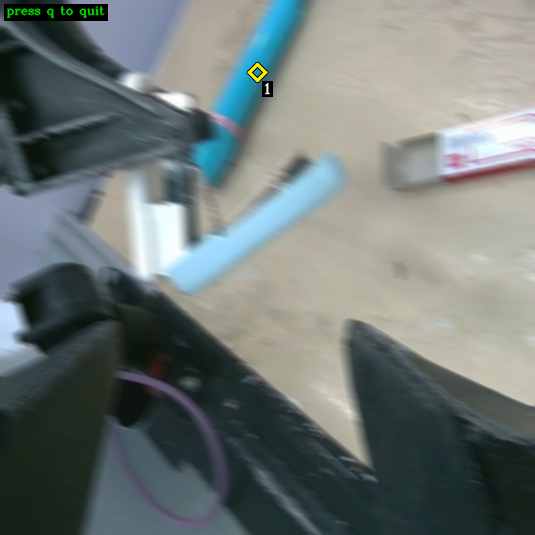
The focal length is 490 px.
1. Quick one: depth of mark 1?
About 0.480 m.
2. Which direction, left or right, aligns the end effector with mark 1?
Right.
